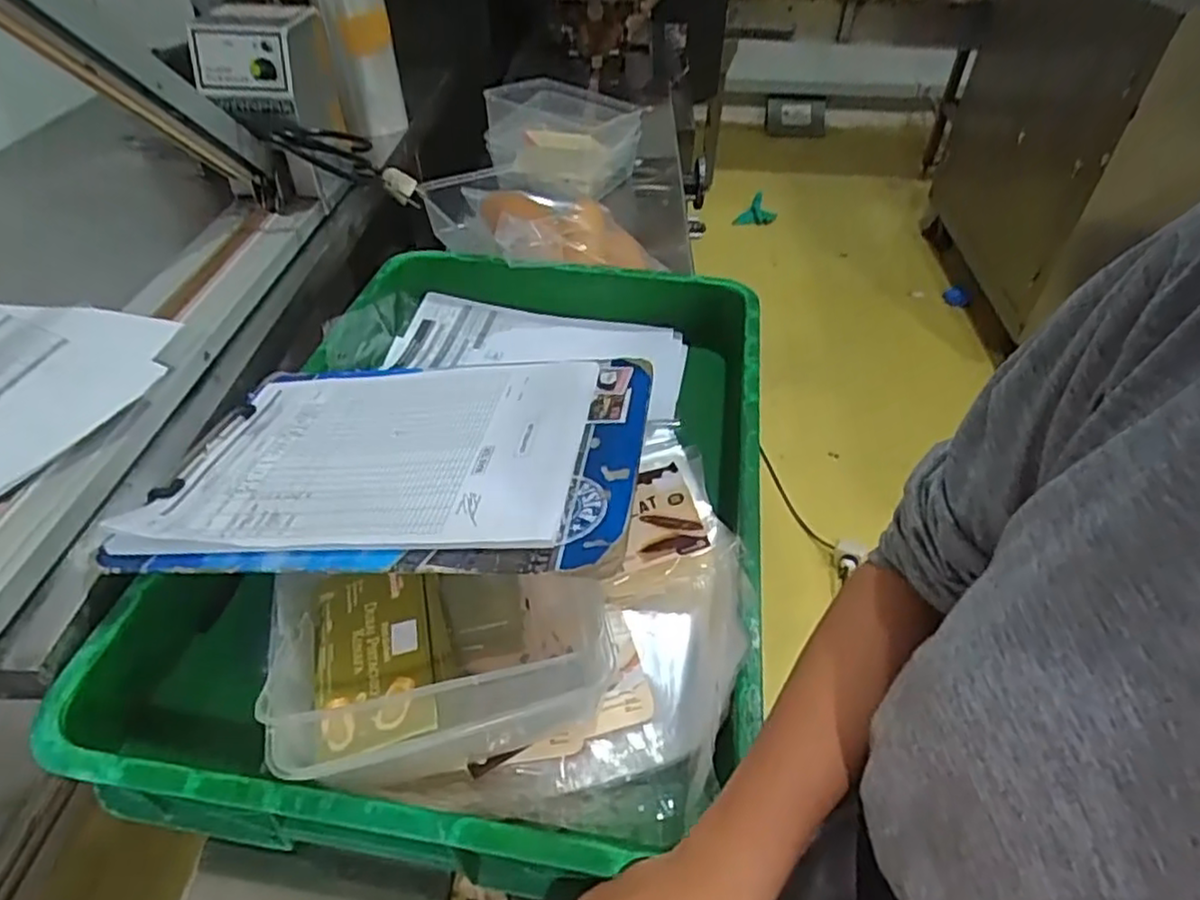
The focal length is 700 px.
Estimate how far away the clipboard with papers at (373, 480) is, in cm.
50.6
